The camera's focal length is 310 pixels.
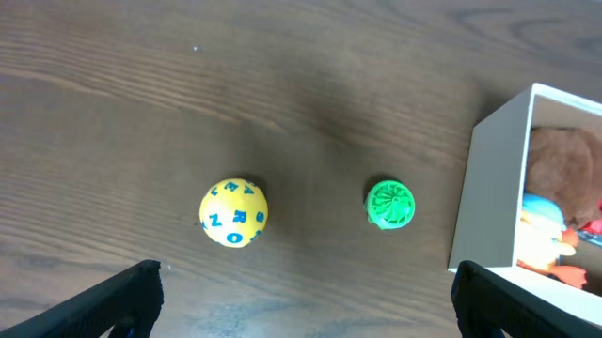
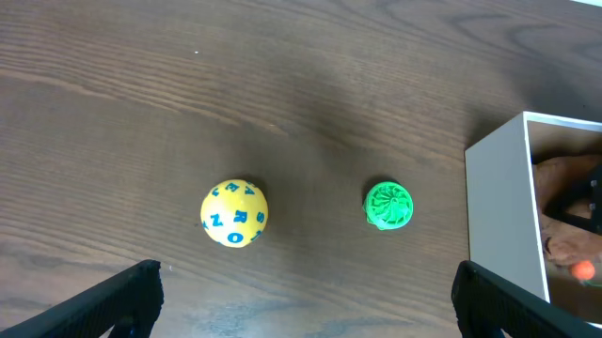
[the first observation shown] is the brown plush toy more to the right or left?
right

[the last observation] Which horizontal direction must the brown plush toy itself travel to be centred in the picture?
left

